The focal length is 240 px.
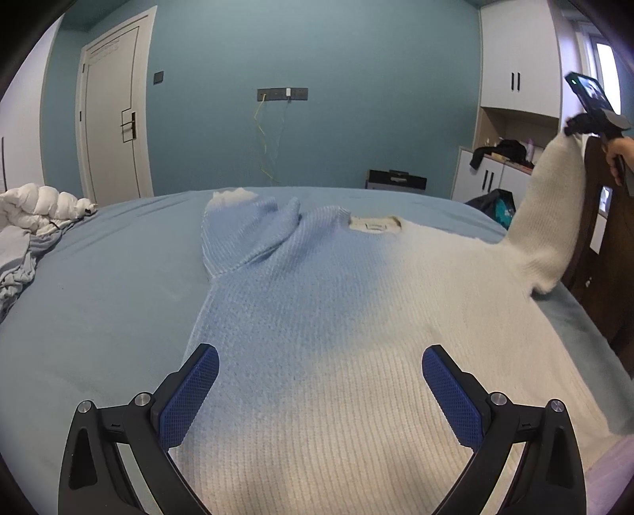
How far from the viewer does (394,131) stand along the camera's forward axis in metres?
1.412

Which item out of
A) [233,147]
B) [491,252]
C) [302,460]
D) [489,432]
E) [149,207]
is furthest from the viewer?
[233,147]

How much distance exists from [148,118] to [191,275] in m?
1.688

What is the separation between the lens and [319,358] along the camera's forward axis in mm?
253

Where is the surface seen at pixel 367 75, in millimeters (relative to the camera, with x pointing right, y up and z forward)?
(308, 1287, 1183)

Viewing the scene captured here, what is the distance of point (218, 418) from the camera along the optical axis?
184mm

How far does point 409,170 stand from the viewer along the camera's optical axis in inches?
61.48

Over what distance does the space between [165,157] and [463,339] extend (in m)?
1.921

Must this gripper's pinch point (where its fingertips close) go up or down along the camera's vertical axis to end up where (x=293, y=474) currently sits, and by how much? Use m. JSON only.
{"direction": "down", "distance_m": 0.131}

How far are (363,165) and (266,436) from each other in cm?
165.0

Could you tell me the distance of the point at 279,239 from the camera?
1.385ft

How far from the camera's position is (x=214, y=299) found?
1.013 ft

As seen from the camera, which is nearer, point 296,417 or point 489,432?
point 489,432

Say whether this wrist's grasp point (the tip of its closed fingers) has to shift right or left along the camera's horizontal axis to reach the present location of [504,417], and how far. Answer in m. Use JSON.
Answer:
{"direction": "right", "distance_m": 0.061}

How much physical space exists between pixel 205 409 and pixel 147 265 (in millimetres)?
333

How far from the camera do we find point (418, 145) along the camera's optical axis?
146.6cm

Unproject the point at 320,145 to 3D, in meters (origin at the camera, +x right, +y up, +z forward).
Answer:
(-0.003, 0.835, 1.447)

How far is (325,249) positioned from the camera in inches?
17.30

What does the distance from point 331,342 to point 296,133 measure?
1498 millimetres

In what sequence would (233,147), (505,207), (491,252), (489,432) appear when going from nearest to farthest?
(489,432), (491,252), (505,207), (233,147)

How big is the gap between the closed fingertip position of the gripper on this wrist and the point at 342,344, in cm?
15.1

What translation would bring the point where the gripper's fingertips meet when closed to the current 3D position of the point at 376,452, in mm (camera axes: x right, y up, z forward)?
(49, -122, 35)

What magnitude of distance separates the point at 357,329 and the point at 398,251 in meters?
0.220

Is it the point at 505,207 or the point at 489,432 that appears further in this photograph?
the point at 505,207

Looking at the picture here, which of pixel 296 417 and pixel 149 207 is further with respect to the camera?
pixel 149 207

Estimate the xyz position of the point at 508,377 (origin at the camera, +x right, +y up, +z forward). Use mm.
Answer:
(235, -131, 214)

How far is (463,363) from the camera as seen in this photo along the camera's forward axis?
24.2 cm
